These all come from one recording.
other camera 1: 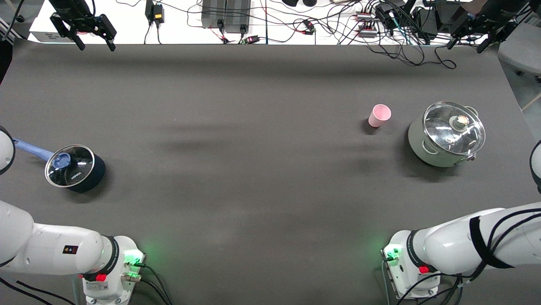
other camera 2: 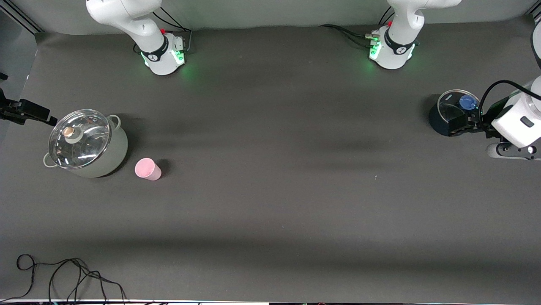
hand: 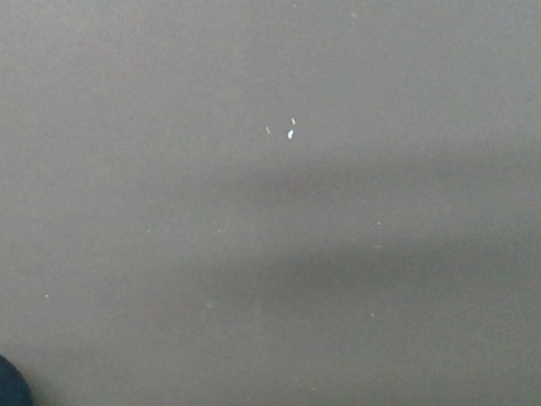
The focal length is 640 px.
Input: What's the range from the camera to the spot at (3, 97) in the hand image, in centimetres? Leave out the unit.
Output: 49.7
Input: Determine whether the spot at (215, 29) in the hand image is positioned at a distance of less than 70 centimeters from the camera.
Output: Yes
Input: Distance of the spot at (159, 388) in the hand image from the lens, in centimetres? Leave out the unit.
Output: 58.4
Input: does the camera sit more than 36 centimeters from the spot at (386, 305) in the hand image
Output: Yes
